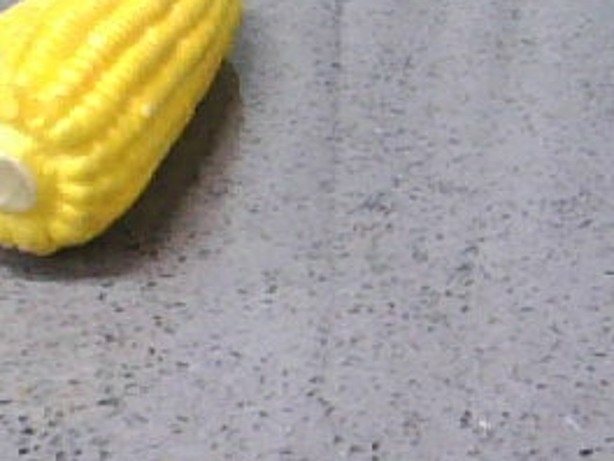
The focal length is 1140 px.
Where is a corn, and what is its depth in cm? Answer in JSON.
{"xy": [47, 122], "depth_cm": 24.3}
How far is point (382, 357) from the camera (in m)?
0.243
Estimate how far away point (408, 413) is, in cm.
22.8
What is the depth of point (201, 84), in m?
0.308
